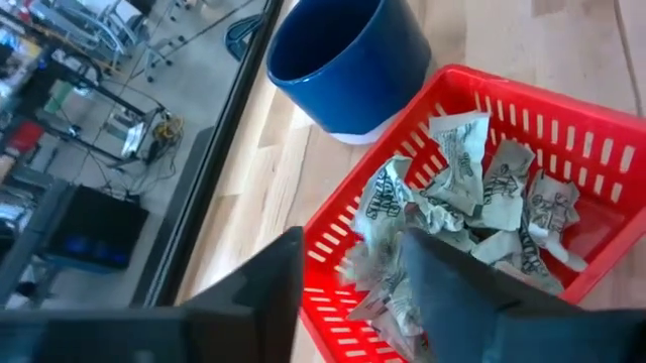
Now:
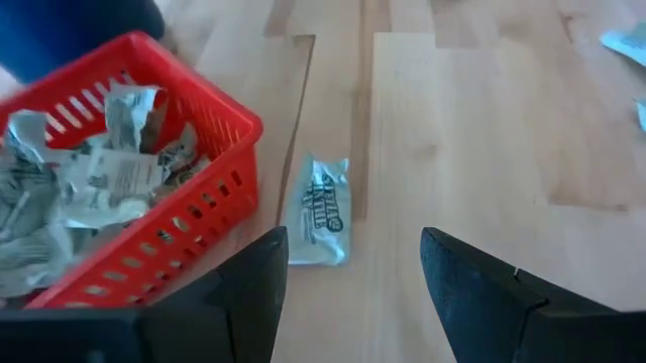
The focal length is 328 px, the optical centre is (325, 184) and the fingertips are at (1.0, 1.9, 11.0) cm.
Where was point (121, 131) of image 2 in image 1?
[459, 163]
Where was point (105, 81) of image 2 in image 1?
[426, 120]
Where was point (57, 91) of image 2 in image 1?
[395, 138]
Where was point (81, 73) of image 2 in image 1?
[410, 118]
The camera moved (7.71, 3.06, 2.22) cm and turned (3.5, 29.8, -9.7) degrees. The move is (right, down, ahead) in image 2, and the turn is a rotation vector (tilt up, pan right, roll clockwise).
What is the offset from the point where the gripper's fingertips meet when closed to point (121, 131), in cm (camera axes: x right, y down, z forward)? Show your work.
Same point in image 1: (459, 163)
Lens distortion: small
Without the rotation = (459, 163) rotated by (-3.5, -29.8, 9.7) degrees = (282, 191)
Parallax in x = 282 − 121 = 161 px
Pixels from centre = 282 − 325 = -43 px
Depth = (focal length × move right − pixels from centre × move ahead) / parallax = (328 × 7.71 − (-43) × 2.22) / 161 = (2528.88 − (-95.46)) / 161 = 2624.34 / 161 = 16.3 cm
Right of the camera ≈ -10.3 cm
Down from the camera ≈ -2.7 cm
Offset = (right, down, depth) − fingertips = (-10.3, -2.7, 16.3) − (1.0, 1.9, 11.0) = (-11.3, -4.6, 5.3) cm
Is that point where the fingertips would close? no
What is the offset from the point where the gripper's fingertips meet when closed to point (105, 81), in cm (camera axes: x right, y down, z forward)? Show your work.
Same point in image 1: (426, 120)
Lens distortion: small
Without the rotation = (426, 120) rotated by (-3.5, -29.8, 9.7) degrees = (259, 145)
Parallax in x = 259 − 105 = 154 px
Pixels from centre = 259 − 325 = -66 px
Depth = (focal length × move right − pixels from centre × move ahead) / parallax = (328 × 7.71 − (-66) × 2.22) / 154 = (2528.88 − (-146.52)) / 154 = 2675.4 / 154 = 17.4 cm
Right of the camera ≈ -11.9 cm
Down from the camera ≈ -5.6 cm
Offset = (right, down, depth) − fingertips = (-11.9, -5.6, 17.4) − (1.0, 1.9, 11.0) = (-12.9, -7.5, 6.4) cm
Is that point where the fingertips would close? no
